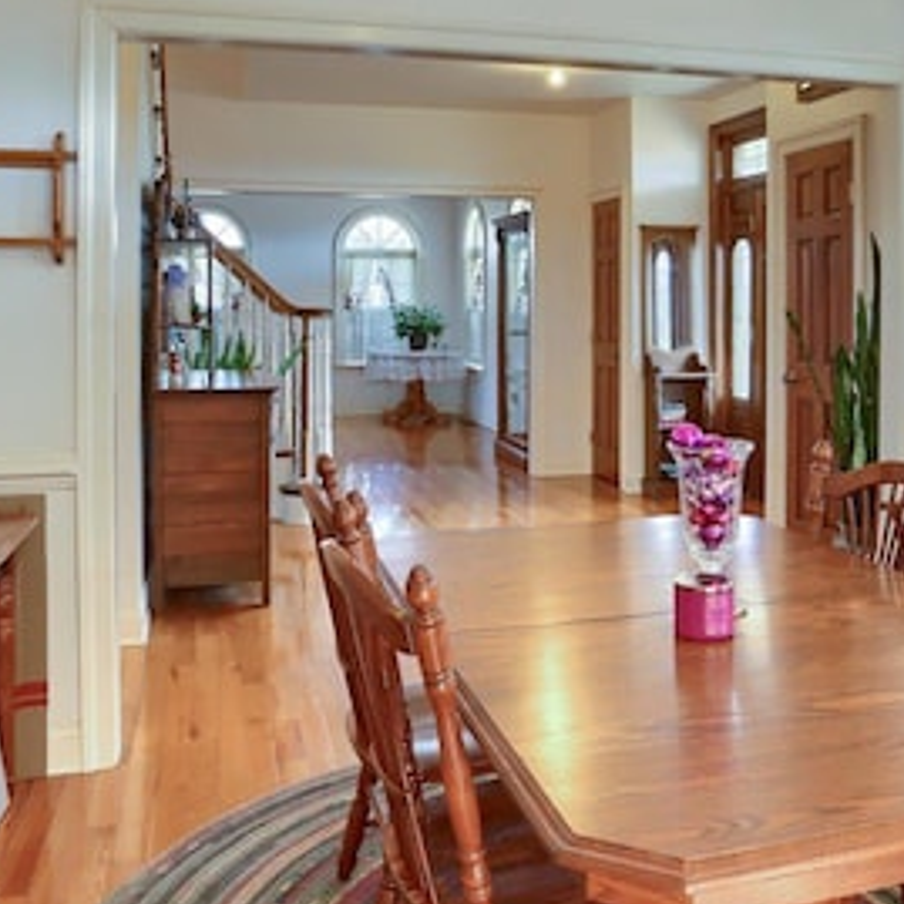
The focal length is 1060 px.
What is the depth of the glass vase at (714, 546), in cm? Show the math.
Edges: (711, 432), (711, 642)
True size ≈ 33.7 cm
Size in pixels = 642 − 432 = 210 px
Depth = focal length × true size ÷ size in pixels = 1060 × 33.7 ÷ 210 = 170.1 cm
